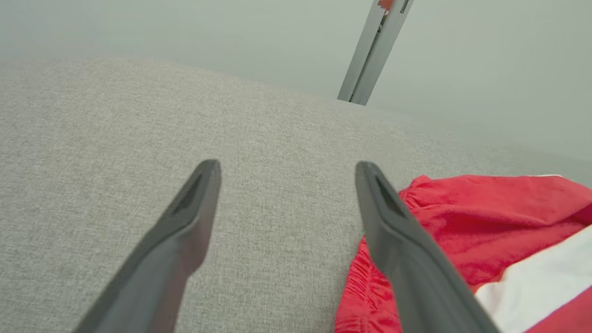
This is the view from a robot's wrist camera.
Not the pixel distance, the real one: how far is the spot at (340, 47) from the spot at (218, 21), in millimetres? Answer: Looks like 268 millimetres.
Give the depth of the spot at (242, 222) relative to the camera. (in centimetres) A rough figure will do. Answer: It's 24 centimetres away.
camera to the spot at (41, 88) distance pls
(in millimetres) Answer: Around 310 millimetres.
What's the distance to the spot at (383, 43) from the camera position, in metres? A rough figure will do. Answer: That's 0.74 metres.
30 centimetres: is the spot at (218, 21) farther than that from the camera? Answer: yes
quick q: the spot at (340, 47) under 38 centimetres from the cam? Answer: no
